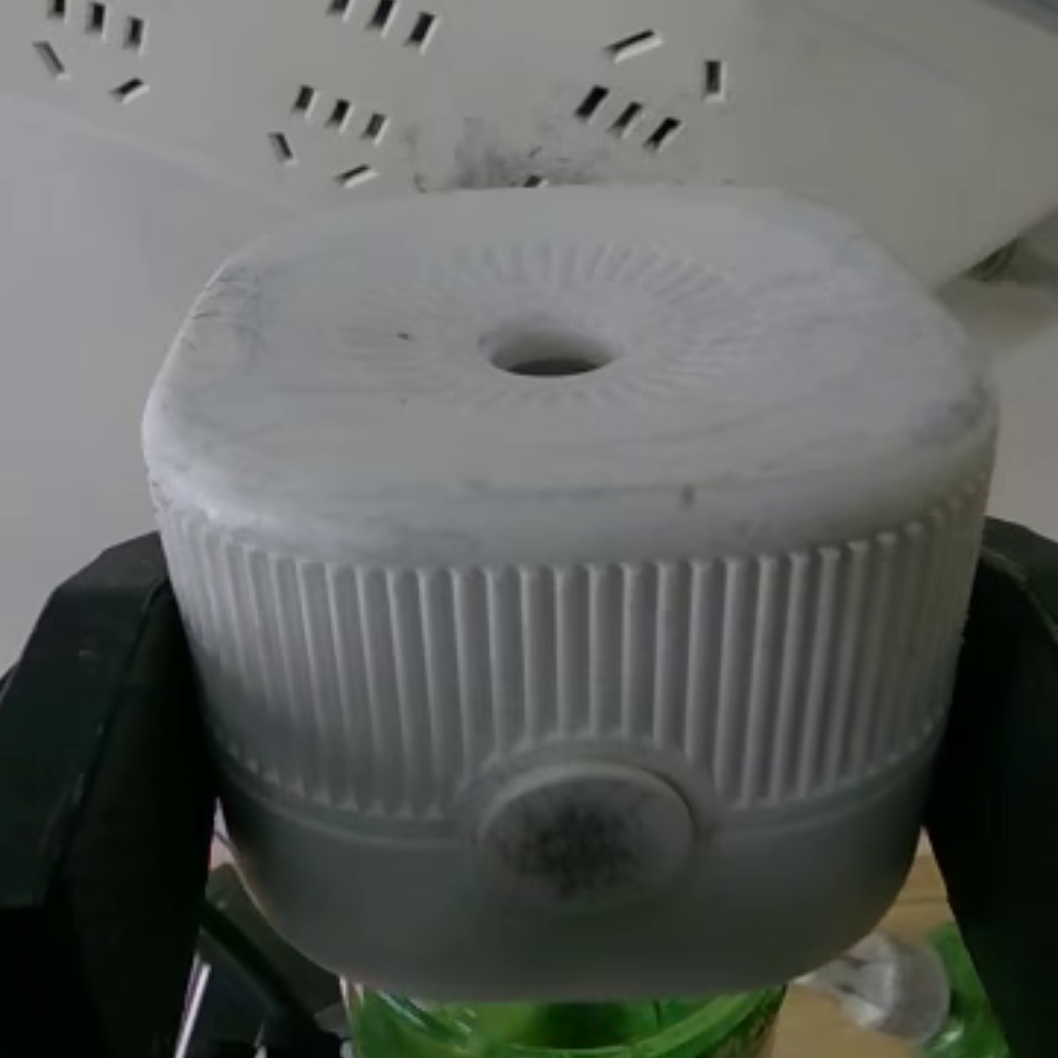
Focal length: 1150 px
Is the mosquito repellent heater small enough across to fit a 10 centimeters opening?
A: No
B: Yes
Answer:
B
